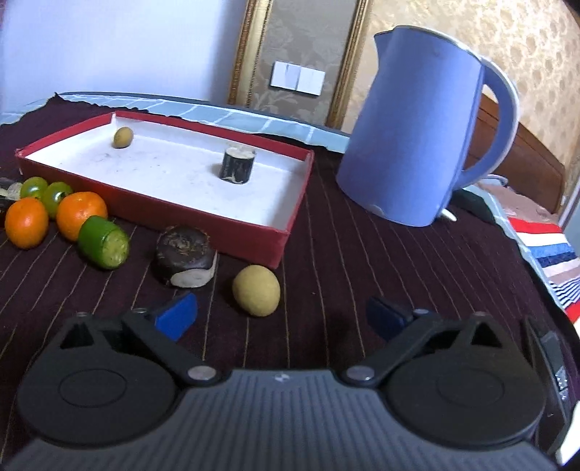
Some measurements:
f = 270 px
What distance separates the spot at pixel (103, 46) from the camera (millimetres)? Approx. 697 mm.
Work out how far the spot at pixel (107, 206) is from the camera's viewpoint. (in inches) Approx. 7.4 in.
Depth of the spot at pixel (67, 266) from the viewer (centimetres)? Approx. 14.8 cm.
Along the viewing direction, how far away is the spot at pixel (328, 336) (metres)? Approx. 0.153 m.
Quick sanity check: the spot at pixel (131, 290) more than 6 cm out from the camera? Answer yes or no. Yes.
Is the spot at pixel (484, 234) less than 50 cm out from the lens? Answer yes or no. Yes.
